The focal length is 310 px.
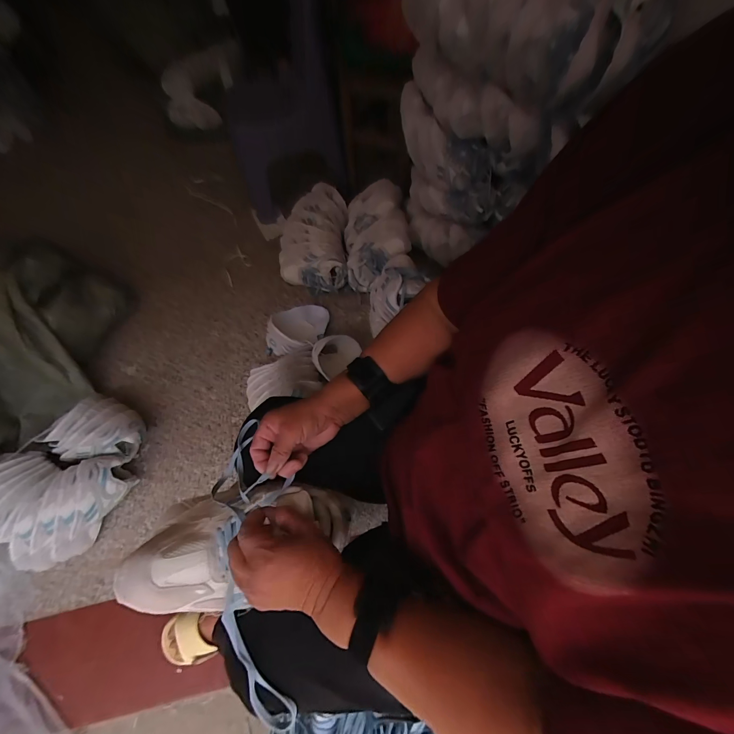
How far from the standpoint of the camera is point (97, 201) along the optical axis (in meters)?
1.219

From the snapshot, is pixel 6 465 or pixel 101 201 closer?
pixel 6 465

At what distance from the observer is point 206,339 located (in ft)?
3.378

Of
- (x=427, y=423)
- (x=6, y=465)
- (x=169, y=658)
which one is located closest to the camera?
(x=427, y=423)

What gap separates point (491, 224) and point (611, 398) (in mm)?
892

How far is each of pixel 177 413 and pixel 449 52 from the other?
1.072 meters

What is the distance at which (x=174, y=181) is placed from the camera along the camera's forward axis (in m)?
1.292

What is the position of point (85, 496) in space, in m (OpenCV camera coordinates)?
(-0.652, 0.301, 0.719)

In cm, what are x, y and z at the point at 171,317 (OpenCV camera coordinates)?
(-68.0, -17.1, 108.1)

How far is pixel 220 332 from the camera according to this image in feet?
3.409

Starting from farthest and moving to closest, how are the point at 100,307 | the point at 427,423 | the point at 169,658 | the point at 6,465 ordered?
the point at 100,307
the point at 6,465
the point at 169,658
the point at 427,423

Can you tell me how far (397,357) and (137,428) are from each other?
80.9 cm

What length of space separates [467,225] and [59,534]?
128.3cm

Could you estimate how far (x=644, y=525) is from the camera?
0.497 ft

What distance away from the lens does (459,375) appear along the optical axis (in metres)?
0.290

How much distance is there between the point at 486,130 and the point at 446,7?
22.4cm

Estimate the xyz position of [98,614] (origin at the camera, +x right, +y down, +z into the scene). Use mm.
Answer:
(-623, 575, 720)

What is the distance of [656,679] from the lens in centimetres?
13.9

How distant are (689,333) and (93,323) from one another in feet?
4.352

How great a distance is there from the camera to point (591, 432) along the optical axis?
7.01 inches

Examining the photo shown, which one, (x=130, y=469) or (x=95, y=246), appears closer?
(x=130, y=469)

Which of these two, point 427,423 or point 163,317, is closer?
point 427,423

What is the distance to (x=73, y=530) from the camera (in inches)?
28.48
